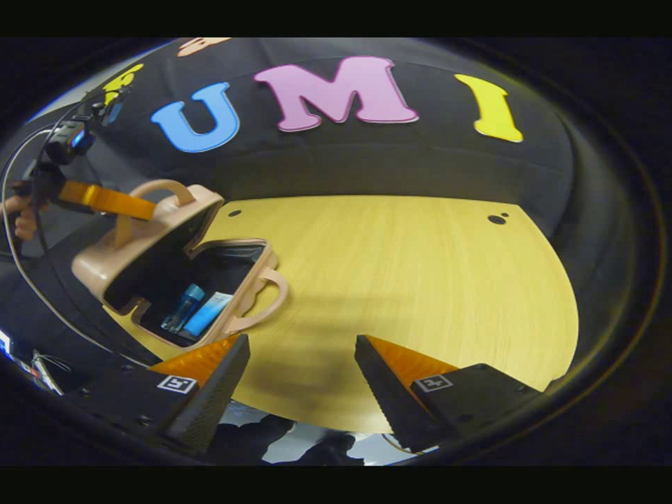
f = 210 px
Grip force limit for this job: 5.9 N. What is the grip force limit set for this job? 5.9 N
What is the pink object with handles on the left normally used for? Carrying and storing belongings
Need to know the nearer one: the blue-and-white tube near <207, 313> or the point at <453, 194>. The blue-and-white tube near <207, 313>.
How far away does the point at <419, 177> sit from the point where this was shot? 57 cm.
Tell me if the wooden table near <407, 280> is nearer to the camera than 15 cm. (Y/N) N.
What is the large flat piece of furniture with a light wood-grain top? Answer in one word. Table
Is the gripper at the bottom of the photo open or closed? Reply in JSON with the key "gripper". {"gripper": "open"}
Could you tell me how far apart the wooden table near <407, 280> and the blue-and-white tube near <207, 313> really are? 38 cm.
